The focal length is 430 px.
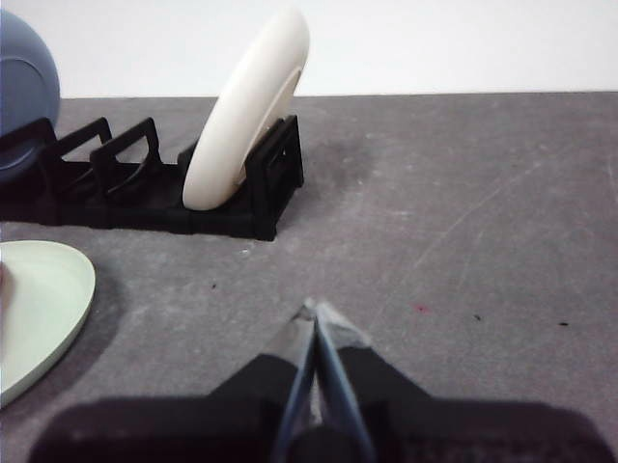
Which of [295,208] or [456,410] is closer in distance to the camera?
[456,410]

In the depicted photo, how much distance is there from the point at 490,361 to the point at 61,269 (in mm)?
331

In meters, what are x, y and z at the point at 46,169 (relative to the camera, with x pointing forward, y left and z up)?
(0.428, 0.264, 0.060)

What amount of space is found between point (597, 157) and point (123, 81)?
0.785 m

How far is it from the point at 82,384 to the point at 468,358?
0.790 ft

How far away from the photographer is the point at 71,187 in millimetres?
454

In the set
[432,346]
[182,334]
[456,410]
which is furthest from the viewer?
[182,334]

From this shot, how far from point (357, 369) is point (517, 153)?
1.612ft

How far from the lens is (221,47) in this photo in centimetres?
76.1

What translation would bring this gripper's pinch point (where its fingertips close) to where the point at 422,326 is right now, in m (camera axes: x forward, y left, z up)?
(0.161, -0.072, -0.039)

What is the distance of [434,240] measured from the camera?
377 mm

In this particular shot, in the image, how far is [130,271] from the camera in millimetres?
373

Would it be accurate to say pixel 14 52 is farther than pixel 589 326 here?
Yes

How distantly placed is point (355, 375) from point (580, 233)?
13.94 inches

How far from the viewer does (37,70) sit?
0.463m

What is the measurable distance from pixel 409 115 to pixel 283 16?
14.29 inches

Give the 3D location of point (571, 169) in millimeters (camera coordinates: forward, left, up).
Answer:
(467, -271, 65)

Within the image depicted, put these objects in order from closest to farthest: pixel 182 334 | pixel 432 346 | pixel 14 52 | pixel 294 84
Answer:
pixel 432 346
pixel 182 334
pixel 294 84
pixel 14 52

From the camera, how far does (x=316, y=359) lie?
118 mm

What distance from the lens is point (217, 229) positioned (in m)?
0.408

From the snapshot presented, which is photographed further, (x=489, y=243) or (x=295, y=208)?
(x=295, y=208)

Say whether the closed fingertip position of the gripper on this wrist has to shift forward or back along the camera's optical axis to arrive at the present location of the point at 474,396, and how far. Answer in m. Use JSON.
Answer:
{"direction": "forward", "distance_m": 0.114}

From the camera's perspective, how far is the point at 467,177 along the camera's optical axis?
47.0cm

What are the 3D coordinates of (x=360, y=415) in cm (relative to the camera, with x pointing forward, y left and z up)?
(7.5, -0.8, -3.2)

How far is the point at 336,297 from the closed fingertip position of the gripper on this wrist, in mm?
194

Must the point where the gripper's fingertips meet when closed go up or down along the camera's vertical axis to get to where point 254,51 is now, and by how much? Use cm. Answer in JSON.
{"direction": "up", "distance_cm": 15.6}

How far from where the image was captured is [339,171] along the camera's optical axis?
51.0cm
